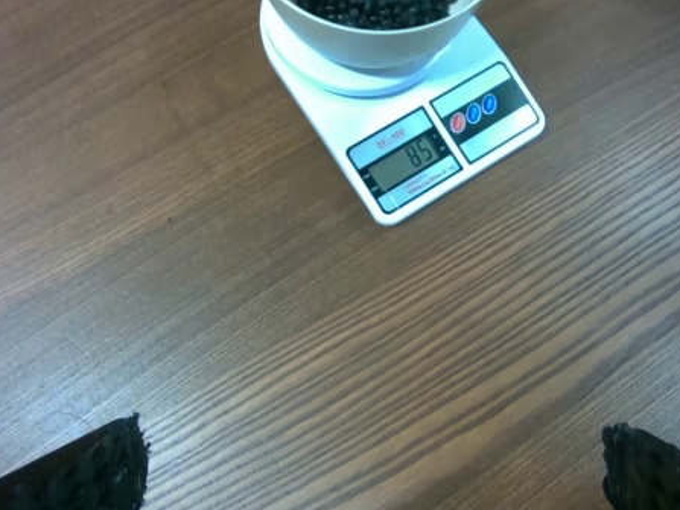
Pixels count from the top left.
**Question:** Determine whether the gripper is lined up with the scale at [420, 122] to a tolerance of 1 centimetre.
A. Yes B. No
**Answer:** B.

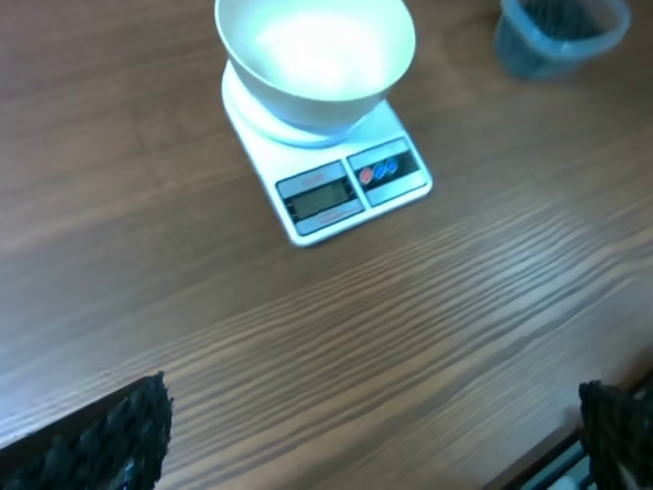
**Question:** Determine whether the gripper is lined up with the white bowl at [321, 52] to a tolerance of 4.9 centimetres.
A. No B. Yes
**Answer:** A.

